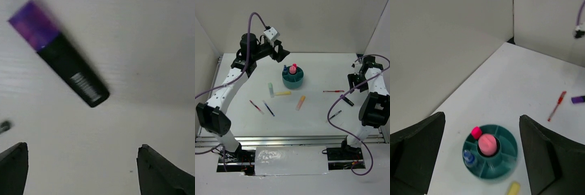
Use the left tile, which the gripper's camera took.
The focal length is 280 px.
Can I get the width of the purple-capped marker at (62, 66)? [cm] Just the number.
2.4
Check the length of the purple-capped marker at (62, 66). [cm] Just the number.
10.2
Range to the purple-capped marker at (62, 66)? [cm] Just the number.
22.9
